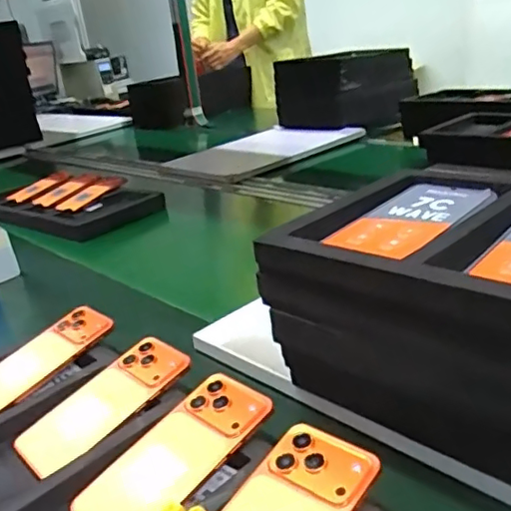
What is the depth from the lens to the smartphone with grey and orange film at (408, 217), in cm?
46.8
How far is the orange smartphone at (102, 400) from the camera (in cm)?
53.1
